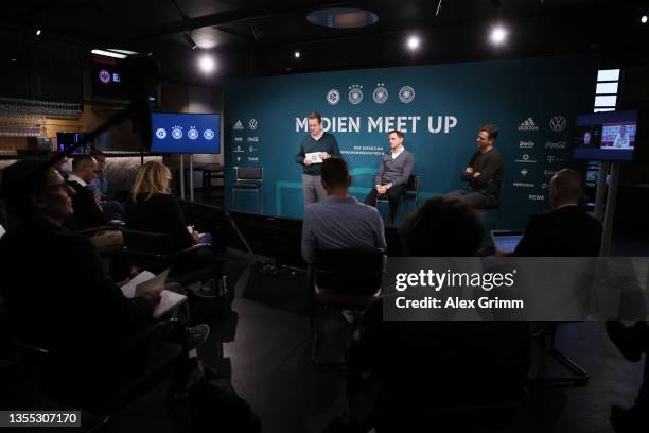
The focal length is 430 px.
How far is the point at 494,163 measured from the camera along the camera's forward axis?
17.6ft

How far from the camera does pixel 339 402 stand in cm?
239

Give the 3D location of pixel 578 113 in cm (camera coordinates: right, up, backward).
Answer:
(338, 138, -577)

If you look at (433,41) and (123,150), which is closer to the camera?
(433,41)

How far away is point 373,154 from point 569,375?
4.95 meters

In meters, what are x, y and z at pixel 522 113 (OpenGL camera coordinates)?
(2.78, 1.45, -6.10)

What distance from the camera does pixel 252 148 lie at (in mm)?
8125

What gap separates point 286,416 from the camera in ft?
7.41

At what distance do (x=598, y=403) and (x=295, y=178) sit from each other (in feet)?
19.5

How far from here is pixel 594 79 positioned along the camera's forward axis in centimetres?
564

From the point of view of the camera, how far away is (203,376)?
1967 mm

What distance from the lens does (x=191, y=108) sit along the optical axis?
11.8 m

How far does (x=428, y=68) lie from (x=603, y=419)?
5.50 m

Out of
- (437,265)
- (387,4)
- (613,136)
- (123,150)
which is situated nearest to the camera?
(437,265)

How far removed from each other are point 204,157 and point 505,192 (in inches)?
349

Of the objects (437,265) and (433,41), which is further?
(433,41)

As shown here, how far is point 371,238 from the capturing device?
2.78 meters

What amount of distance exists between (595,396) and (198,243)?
2.88 m

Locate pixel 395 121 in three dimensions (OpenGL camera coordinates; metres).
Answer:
(1.13, 1.52, -6.93)

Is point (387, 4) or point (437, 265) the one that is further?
point (387, 4)

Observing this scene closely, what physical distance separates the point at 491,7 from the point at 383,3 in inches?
73.2

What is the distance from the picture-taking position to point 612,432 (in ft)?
7.00

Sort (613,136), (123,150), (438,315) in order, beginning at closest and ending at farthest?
(438,315) < (613,136) < (123,150)
